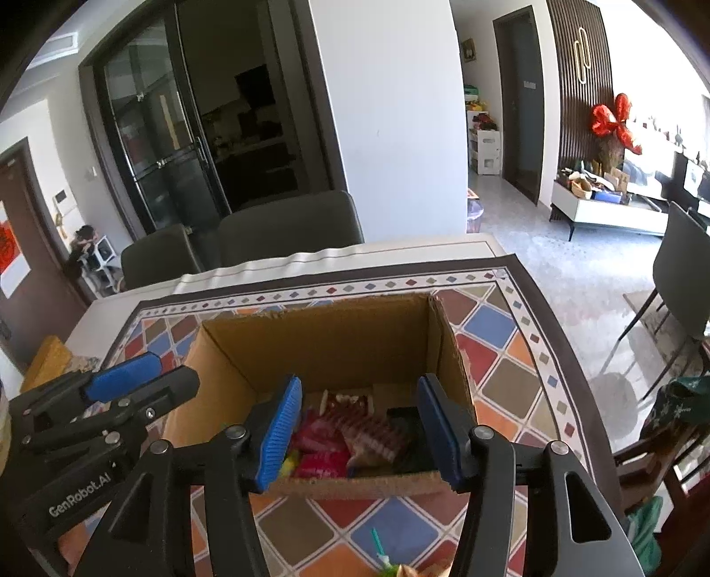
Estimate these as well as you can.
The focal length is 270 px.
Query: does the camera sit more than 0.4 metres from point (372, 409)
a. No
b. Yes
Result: a.
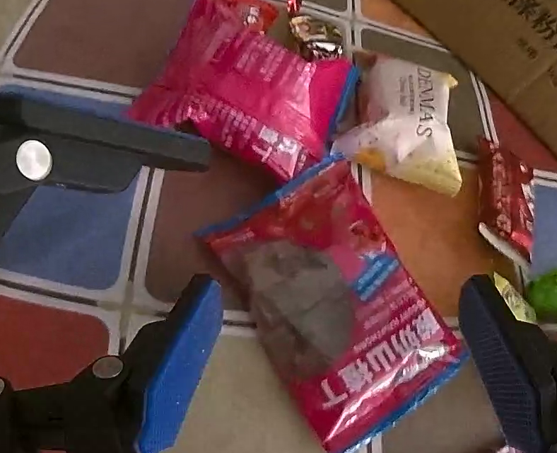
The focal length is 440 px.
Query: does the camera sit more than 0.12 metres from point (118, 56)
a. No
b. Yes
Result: b.
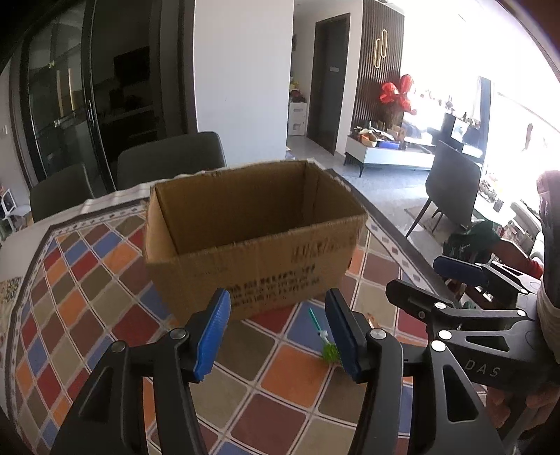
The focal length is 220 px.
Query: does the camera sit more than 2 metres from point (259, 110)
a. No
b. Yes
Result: a.
